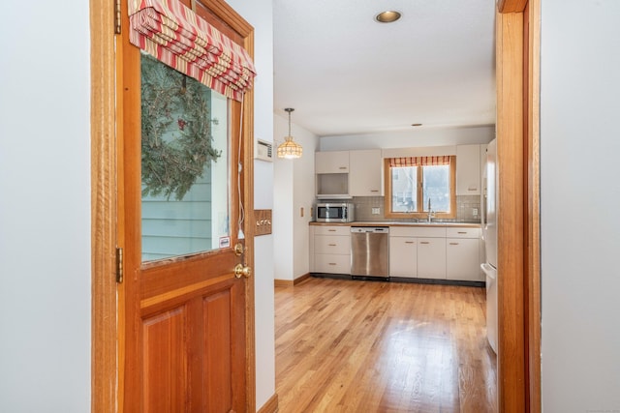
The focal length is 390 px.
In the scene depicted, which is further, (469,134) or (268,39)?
(469,134)

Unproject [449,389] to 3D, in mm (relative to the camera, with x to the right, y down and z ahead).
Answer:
(903, 1190, 2516)

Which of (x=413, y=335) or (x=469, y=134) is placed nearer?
(x=413, y=335)

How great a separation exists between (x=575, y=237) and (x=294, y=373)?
7.74ft

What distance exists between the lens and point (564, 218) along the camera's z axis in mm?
898

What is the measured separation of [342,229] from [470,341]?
310 centimetres

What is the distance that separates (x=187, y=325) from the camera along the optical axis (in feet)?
5.03

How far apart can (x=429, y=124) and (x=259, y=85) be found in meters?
4.48

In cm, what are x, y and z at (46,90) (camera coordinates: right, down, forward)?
(-72, -32, 106)

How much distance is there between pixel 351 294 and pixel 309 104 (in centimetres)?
254

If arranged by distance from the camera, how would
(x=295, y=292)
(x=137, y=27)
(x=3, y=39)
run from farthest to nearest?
(x=295, y=292) > (x=137, y=27) > (x=3, y=39)

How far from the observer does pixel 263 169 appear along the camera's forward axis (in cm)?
216

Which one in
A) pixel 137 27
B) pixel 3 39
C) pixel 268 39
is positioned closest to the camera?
pixel 3 39

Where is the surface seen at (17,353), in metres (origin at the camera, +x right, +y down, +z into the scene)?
(-0.76, 0.39, 1.01)

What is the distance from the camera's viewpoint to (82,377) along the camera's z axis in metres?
1.12

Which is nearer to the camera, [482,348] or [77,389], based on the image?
[77,389]

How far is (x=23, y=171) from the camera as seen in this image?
1021 mm

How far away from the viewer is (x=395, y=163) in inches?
258

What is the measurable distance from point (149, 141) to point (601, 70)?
4.19 feet

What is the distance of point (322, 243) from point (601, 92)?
5.76 meters

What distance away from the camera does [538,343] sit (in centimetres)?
112

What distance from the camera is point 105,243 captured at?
1.14 m

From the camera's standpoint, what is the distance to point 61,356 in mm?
1087
